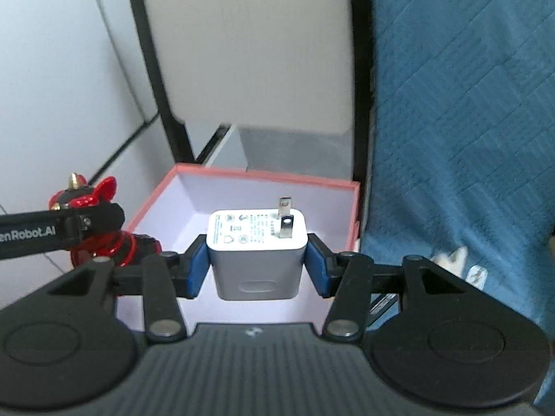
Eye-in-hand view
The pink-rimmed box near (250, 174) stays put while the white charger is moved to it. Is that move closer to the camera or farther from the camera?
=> farther
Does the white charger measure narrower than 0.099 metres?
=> Yes.
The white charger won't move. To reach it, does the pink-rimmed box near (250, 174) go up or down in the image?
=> down
